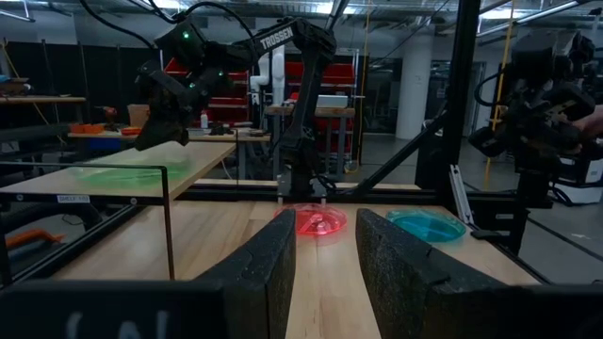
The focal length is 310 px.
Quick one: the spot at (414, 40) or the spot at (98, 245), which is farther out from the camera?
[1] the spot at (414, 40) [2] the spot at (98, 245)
1
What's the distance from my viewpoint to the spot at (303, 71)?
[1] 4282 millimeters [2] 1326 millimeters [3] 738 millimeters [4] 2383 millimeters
3
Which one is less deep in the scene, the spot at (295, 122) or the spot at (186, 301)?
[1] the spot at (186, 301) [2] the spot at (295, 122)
1
